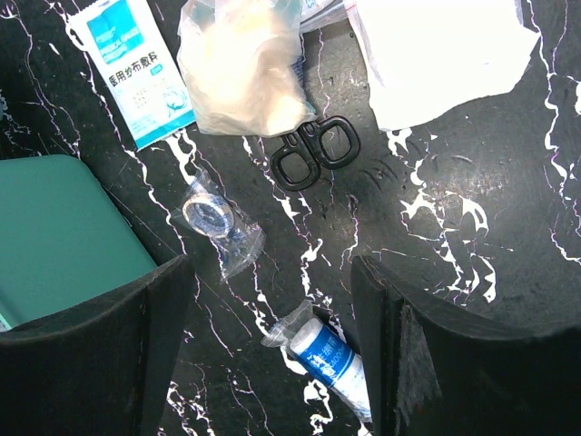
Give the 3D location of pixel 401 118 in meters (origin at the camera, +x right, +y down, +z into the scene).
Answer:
(0.069, -0.064, 0.222)

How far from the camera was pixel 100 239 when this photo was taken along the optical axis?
0.844ft

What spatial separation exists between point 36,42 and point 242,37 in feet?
0.641

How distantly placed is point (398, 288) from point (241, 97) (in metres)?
0.141

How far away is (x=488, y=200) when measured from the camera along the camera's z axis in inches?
9.13

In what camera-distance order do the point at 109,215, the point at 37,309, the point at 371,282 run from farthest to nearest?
the point at 109,215 → the point at 37,309 → the point at 371,282

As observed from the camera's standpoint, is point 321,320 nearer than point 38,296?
No

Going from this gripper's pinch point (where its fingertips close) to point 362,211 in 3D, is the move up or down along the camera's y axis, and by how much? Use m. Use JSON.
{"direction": "up", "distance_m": 0.024}

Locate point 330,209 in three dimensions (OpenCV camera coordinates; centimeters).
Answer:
(2.8, -0.9, 25.6)

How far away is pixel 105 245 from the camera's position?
10.18 inches

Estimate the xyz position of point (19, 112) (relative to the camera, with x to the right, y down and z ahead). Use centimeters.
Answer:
(-22.0, -8.8, 28.5)

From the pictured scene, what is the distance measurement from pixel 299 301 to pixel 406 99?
16.5 centimetres

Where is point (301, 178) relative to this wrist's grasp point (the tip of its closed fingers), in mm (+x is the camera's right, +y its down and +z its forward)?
(16, -47, 104)

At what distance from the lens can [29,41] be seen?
0.266 m

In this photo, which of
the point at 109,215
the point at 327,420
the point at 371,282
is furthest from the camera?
the point at 327,420

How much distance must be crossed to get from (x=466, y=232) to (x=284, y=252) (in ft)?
0.423

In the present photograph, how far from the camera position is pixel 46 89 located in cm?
27.5

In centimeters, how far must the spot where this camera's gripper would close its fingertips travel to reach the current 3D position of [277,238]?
12.2

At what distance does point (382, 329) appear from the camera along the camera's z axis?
0.337ft

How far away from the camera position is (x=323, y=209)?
0.843 feet

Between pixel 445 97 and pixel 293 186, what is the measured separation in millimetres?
111

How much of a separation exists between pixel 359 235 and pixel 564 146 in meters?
0.136

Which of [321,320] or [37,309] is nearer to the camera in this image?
[37,309]

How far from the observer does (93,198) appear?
0.271m

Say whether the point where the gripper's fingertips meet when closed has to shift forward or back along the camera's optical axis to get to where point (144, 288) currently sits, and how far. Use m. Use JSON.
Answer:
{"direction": "back", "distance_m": 0.049}

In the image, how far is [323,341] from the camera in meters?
0.261

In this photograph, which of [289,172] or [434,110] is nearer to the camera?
[434,110]
